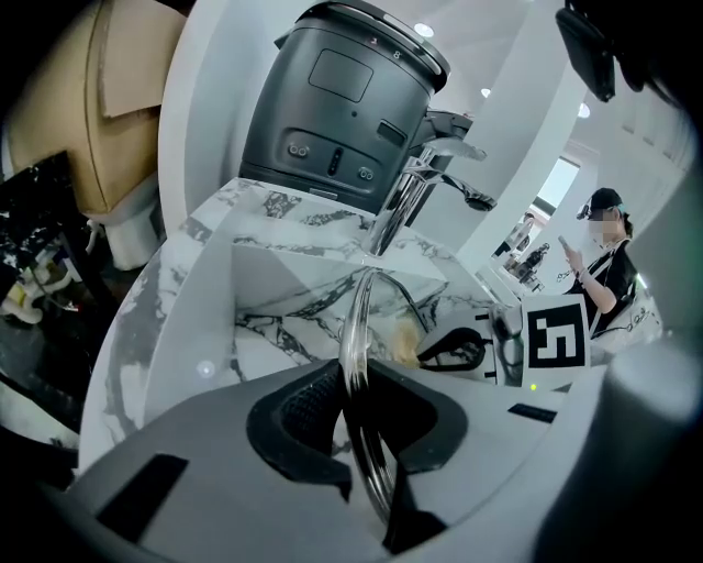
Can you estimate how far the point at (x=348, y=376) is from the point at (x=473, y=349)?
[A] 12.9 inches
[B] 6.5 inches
[B]
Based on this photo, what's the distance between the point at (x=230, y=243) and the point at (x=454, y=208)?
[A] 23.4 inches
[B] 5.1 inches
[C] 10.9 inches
[A]
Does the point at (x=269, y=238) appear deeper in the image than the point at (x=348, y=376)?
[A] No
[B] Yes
[B]
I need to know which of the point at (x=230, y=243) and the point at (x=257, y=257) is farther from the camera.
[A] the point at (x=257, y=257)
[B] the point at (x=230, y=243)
[A]
